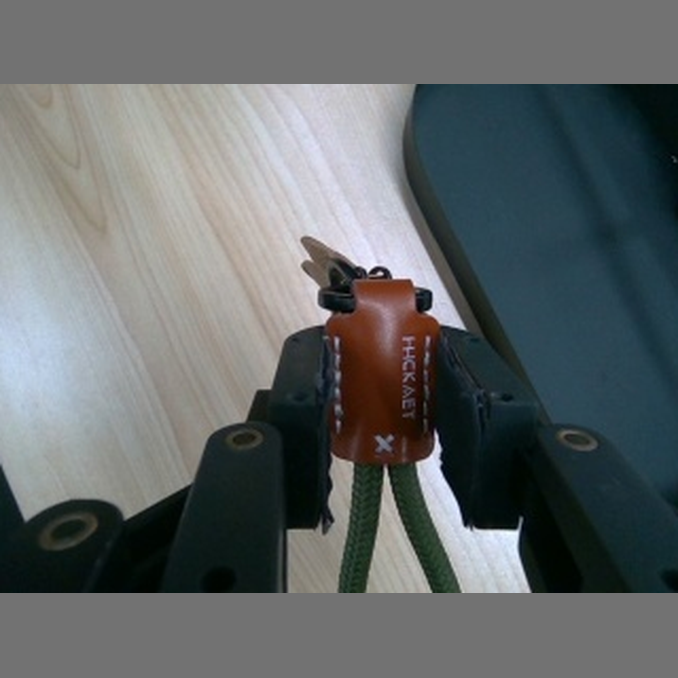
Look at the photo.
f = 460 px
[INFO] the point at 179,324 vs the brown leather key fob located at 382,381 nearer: the brown leather key fob located at 382,381
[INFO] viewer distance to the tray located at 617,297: 261 millimeters
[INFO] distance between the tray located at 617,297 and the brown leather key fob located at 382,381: 238 millimeters
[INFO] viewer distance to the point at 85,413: 247 millimeters
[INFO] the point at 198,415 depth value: 249 millimeters
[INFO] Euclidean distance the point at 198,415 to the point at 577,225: 240 millimeters
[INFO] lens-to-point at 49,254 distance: 253 millimeters
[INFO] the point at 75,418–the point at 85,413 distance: 6 millimeters
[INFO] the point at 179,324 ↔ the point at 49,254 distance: 81 millimeters
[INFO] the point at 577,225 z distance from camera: 265 millimeters
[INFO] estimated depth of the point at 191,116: 261 millimeters
